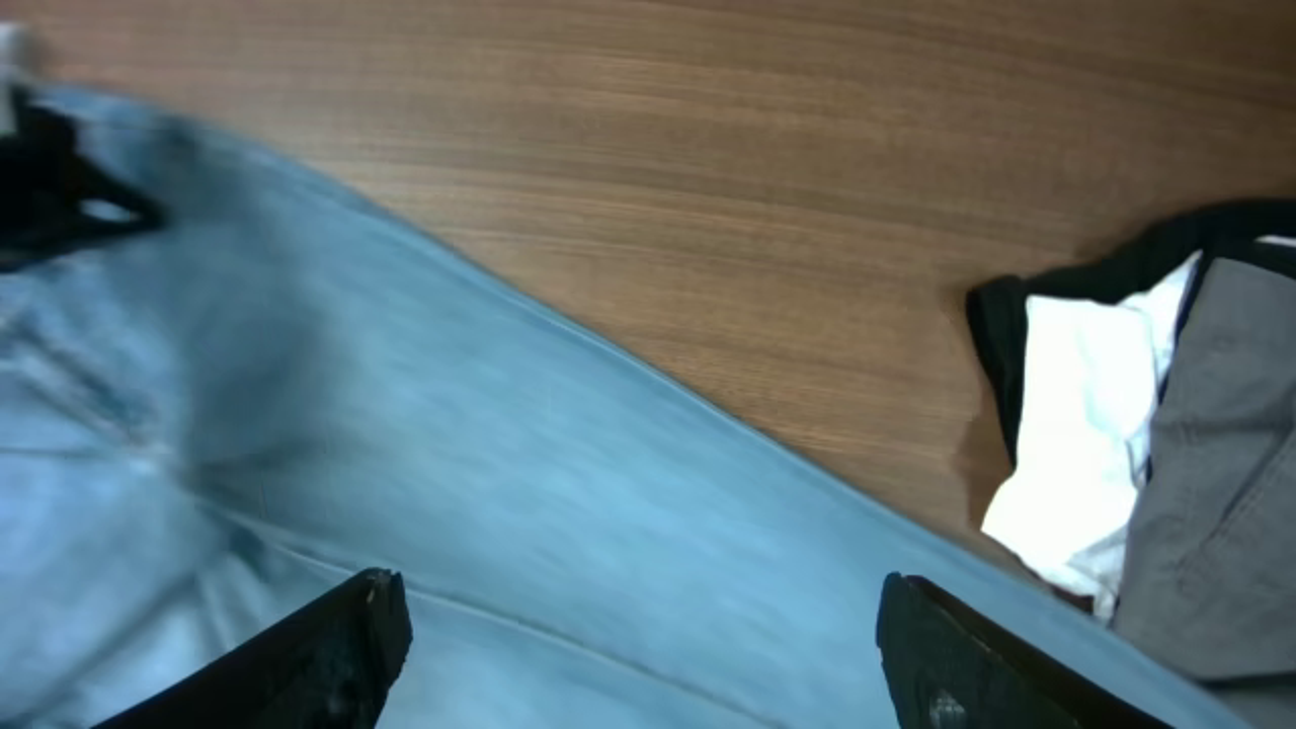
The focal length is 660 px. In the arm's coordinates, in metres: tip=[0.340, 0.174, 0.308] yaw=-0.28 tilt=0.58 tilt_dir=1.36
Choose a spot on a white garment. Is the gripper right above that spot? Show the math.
White garment: at (1100, 347)
Spot straight below the gripper: (668, 497)
Gap right in the image ≈ 0.255 m
Gap up in the image ≈ 0.090 m
Image right, in the arm's axes = (cos(yaw), sin(yaw)) = (cos(-0.28), sin(-0.28)) = (0.961, -0.276)
Image up, in the arm's axes = (-sin(yaw), cos(yaw)) = (0.276, 0.961)
Move = gap right · image right + gap up · image up = 0.255 · (0.961, -0.276) + 0.090 · (0.276, 0.961) = (0.270, 0.016) m
Goal = tip + move = (0.340, 0.174) + (0.270, 0.016) = (0.610, 0.190) m
Distance to move = √(0.270² + 0.016²) = 0.270 m
Lined up (within 0.02 m)? 0.270 ≥ 0.02, so no
